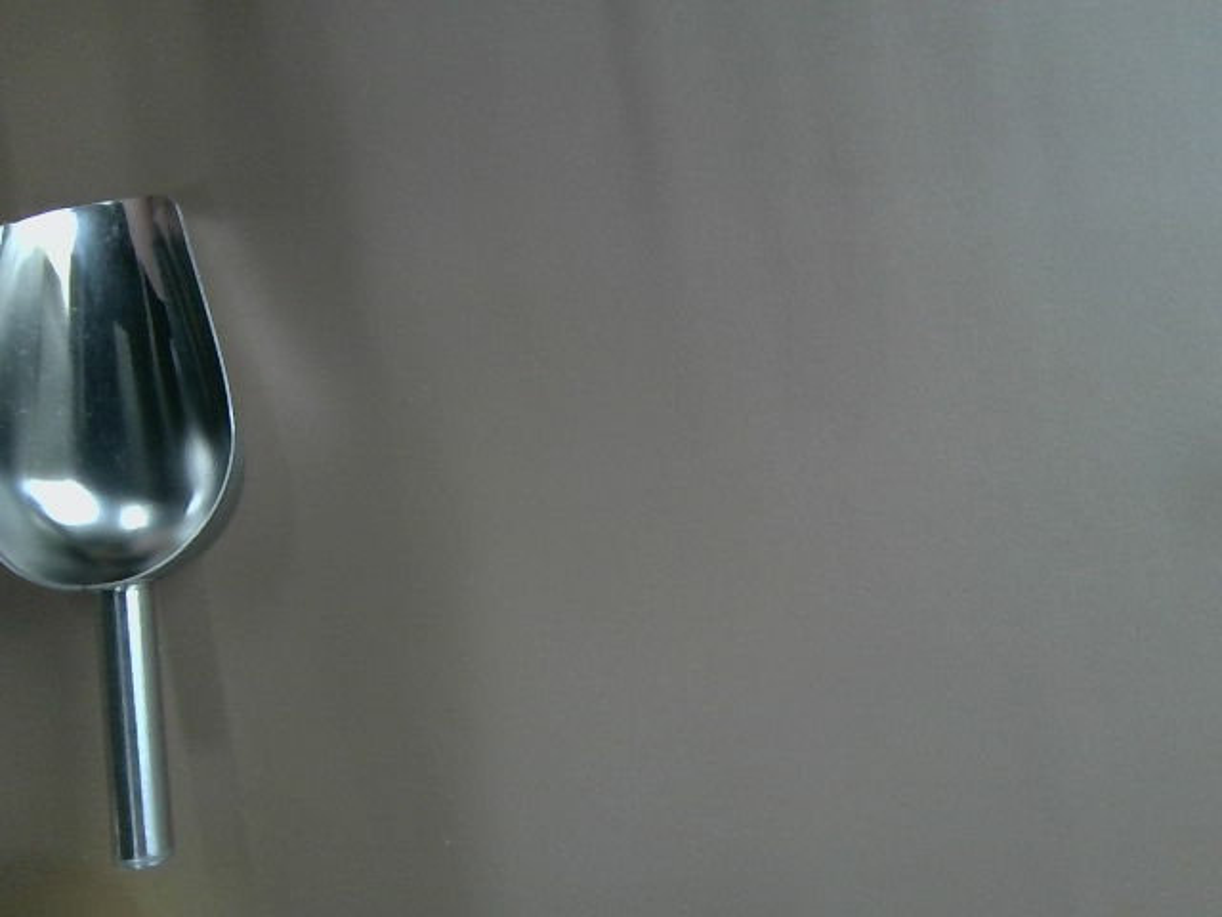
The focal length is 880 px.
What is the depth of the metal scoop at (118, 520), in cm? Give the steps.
Physical span ≈ 23.7 cm
Opposite edges: (118, 201), (118, 858)
Span in pixels = 858 - 201 = 657 px
Distance = focal length · physical span / span in pixels = 880 · 23.7 / 657 = 31.7 cm
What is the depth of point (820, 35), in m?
0.33
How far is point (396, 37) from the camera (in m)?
0.34
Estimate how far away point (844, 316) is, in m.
0.34
